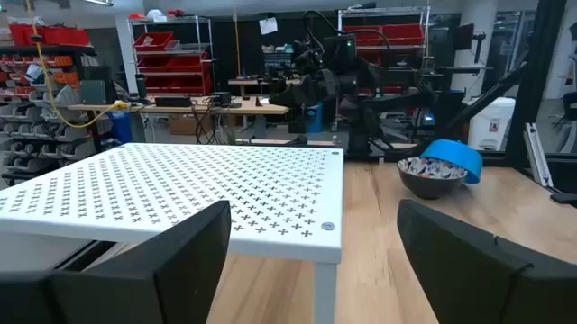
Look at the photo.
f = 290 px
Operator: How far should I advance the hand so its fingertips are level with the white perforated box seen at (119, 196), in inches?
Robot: ~5.3 inches
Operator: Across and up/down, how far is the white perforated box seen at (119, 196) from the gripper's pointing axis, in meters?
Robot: Left 0.163 meters and down 0.059 meters
